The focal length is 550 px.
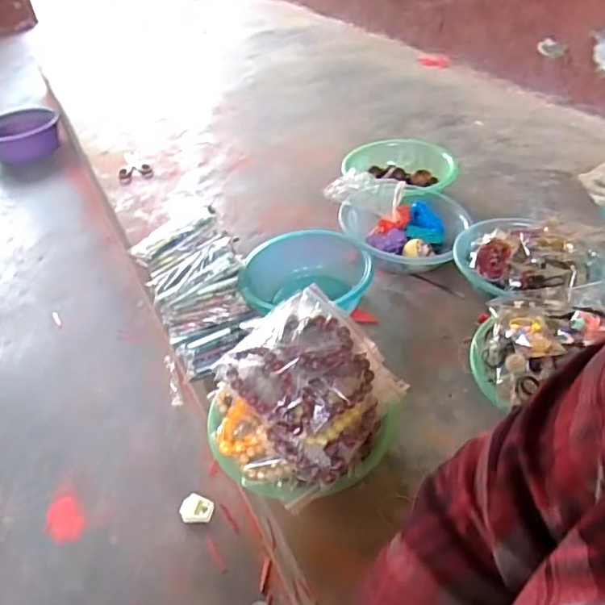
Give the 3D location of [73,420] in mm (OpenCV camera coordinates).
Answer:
(-441, 228, 1068)

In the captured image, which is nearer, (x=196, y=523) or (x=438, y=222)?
(x=196, y=523)

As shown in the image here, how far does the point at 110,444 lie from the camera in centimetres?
99.9

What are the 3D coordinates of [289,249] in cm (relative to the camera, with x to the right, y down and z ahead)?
(-2.3, -9.6, 100.6)

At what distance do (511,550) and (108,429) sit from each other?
905mm

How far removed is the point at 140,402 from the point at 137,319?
10.41 inches

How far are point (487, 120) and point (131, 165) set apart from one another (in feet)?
3.199

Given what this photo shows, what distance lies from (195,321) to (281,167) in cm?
60.4

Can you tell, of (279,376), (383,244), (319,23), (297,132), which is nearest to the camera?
(279,376)

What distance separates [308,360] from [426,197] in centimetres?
57.7

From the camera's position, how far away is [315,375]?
626 mm

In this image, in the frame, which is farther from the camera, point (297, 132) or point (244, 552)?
point (297, 132)

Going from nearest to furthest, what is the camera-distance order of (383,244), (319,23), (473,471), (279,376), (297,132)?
(473,471) → (279,376) → (383,244) → (297,132) → (319,23)

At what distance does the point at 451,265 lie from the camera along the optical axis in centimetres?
98.5

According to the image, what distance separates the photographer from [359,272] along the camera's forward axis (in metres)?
1.031

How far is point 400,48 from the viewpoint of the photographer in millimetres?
2055

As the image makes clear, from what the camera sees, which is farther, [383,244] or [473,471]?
[383,244]

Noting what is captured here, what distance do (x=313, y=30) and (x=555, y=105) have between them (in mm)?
1347

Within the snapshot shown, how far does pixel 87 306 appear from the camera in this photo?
137.8 cm

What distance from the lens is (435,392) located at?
0.804 metres

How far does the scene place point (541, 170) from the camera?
1285 millimetres

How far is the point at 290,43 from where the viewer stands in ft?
7.518

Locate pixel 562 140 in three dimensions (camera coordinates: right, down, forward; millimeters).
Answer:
(650, -404, 1384)
